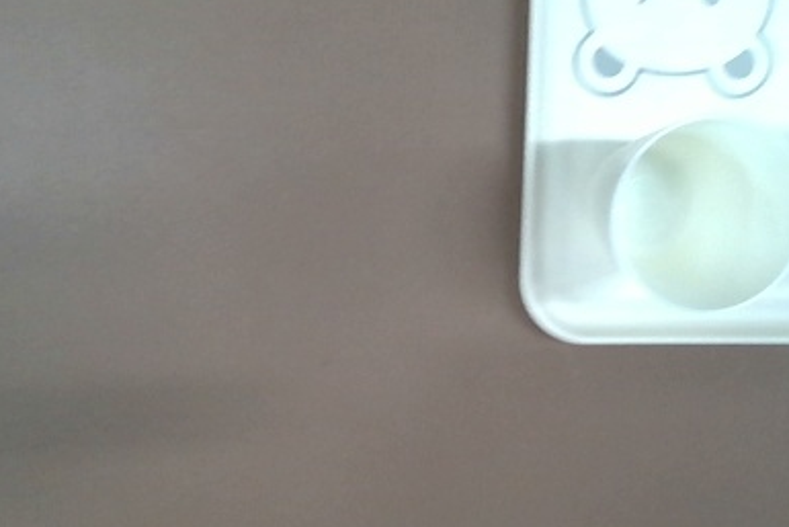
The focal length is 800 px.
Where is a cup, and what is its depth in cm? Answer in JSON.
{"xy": [708, 199], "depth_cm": 37.3}
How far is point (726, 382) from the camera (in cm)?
40.4
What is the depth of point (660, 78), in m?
0.369
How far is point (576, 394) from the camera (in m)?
0.403
